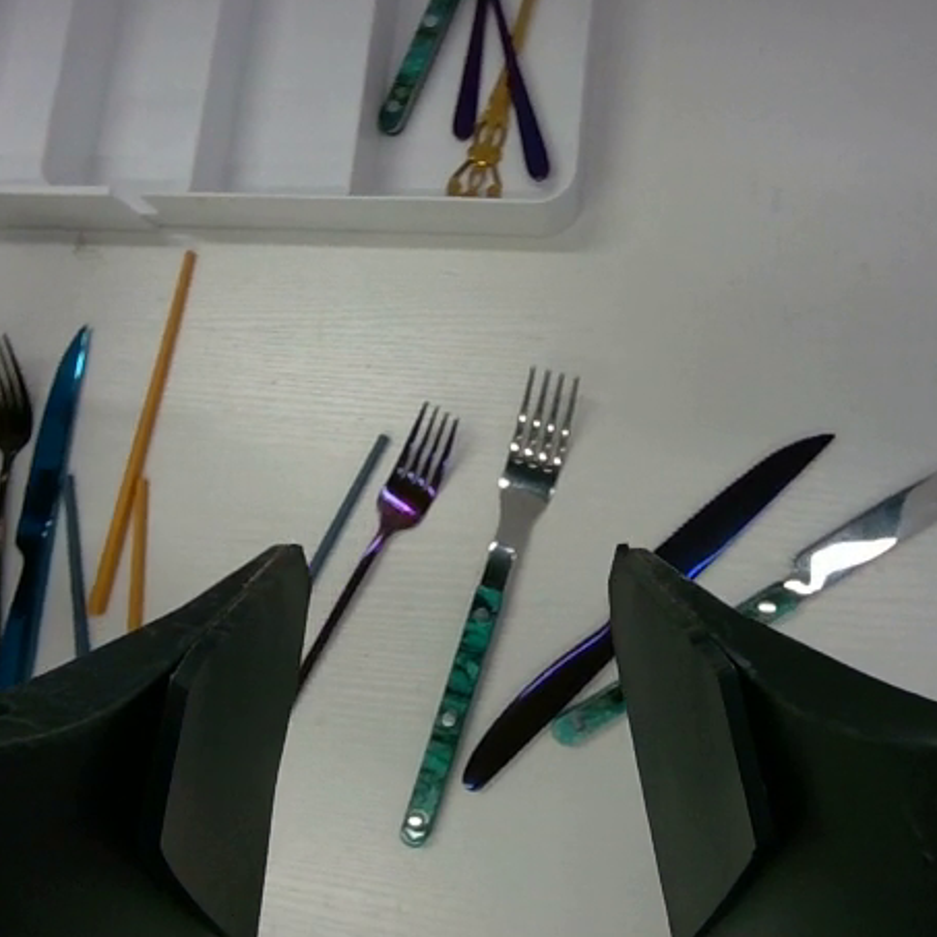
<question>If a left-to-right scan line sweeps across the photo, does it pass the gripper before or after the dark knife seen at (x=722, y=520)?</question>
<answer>before</answer>
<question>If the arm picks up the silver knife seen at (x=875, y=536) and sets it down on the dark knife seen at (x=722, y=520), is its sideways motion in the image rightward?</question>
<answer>no</answer>
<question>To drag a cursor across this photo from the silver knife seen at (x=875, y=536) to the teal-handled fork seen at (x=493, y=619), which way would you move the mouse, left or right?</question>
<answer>left</answer>
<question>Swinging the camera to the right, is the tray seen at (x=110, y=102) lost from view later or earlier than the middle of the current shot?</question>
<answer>earlier</answer>
